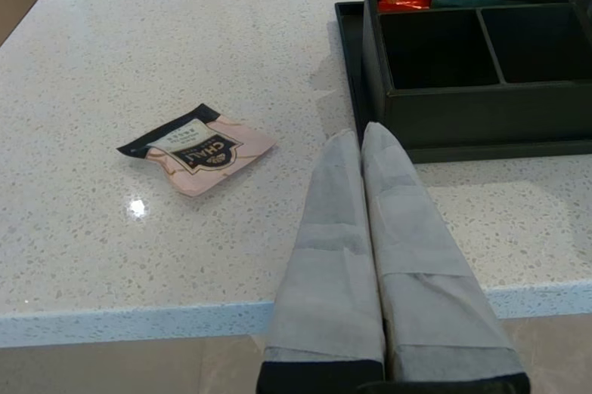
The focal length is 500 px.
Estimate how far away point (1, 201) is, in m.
0.365
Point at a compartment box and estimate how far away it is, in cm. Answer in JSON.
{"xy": [490, 73], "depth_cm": 35.4}
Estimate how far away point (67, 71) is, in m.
0.483
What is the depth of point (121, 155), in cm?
39.5
